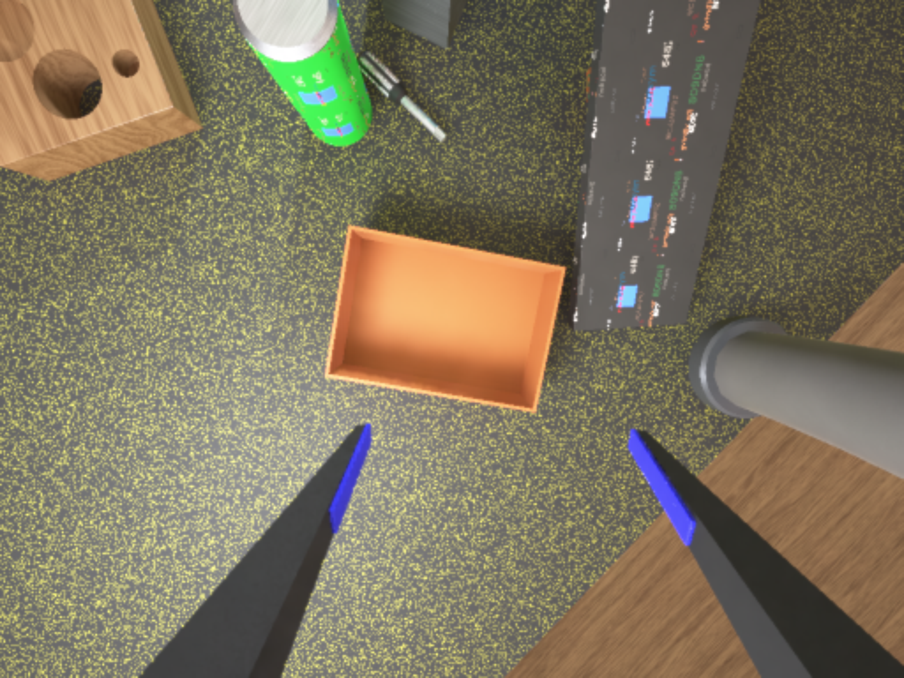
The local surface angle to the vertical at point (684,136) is 69 deg.
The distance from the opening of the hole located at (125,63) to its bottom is 1.6 centimeters.
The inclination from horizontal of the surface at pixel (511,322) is 0 deg.
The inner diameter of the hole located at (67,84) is 4.7 centimeters.
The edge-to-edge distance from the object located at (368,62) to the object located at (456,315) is 8.6 centimeters.
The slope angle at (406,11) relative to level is 90 deg.
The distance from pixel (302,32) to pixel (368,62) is 12.9 centimeters.
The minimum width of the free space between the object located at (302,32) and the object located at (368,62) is 0.8 centimeters.
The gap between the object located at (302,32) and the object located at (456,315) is 7.2 centimeters.
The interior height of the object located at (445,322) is 4.9 centimeters.
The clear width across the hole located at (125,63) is 1.9 centimeters.
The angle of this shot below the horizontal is 83 deg.
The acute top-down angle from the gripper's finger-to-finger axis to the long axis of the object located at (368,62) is 42 deg.
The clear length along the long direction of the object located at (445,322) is 15.9 centimeters.
